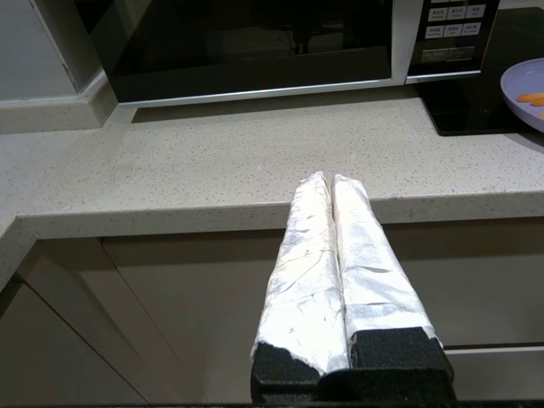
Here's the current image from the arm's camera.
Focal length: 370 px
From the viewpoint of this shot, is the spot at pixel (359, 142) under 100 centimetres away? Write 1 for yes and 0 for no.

1

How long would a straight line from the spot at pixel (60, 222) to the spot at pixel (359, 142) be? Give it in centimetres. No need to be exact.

Roughly 35 centimetres in a straight line.

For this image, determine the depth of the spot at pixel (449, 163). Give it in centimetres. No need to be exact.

Close to 39 centimetres.

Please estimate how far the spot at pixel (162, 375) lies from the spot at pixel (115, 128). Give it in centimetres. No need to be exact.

Estimated: 50 centimetres.

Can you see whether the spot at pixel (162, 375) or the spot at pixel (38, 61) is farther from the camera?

The spot at pixel (162, 375) is the more distant one.

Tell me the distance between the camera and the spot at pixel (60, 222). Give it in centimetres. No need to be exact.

42 centimetres, roughly.

